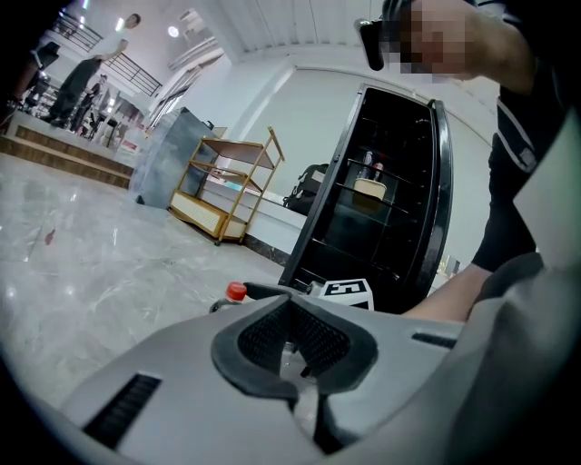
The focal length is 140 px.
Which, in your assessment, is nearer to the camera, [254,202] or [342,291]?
[342,291]

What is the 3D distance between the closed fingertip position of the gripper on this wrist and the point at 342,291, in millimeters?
78

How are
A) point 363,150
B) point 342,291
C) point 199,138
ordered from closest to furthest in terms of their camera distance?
point 342,291, point 363,150, point 199,138

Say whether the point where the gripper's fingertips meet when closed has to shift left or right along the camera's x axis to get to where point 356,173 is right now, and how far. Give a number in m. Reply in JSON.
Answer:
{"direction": "right", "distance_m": 0.366}

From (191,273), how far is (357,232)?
722 mm

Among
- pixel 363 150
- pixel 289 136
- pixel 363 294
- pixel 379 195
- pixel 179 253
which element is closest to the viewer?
pixel 363 294

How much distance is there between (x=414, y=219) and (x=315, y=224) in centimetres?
36.7

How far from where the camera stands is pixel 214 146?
3.320 ft

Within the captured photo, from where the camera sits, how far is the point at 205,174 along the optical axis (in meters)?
1.192

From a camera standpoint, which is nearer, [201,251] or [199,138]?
[201,251]

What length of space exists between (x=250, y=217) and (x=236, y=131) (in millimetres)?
1045

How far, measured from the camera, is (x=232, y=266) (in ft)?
1.993

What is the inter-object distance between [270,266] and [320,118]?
1537 mm

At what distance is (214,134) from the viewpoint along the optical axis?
1.052 meters

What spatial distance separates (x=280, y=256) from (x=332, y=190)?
64.7cm

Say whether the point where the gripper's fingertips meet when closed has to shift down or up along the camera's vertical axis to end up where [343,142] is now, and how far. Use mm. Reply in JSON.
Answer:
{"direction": "up", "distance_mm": 362}

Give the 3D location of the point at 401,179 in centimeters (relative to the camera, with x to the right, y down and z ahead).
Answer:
(43.5, -19.1, 41.6)

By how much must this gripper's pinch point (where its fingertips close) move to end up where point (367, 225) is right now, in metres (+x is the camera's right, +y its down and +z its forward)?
(0.384, -0.071, 0.509)

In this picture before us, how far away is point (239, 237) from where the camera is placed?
996 mm

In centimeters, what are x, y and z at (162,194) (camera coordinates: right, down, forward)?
(-102.9, -28.2, 86.8)

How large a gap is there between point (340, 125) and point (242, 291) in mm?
1620

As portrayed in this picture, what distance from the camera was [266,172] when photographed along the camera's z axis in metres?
1.279

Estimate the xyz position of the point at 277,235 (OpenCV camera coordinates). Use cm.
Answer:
(-7.6, 4.7, 98.7)

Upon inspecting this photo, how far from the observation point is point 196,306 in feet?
0.904

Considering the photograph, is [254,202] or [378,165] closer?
[378,165]

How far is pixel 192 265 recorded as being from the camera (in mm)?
442

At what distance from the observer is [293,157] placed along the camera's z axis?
4.038 feet
